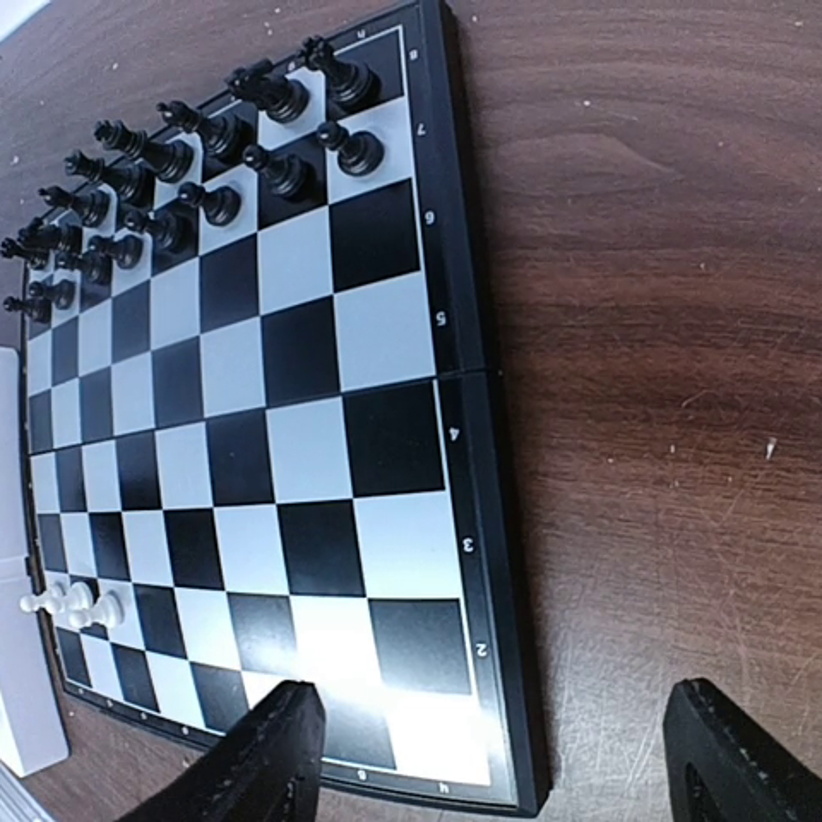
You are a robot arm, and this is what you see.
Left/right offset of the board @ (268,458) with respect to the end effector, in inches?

Roughly 3.0 in to the left.

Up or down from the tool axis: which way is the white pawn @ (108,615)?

It's down in the gripper's frame.

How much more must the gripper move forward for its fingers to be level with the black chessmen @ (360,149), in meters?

0.125 m more.

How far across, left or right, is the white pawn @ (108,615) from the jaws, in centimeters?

Approximately 17.3 cm to the left.

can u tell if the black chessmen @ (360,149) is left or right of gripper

Going by the photo, left.

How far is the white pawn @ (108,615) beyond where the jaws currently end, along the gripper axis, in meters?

Looks like 0.095 m.

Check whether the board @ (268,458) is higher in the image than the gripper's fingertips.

Yes.

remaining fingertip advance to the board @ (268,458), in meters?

Looks like 0.101 m.

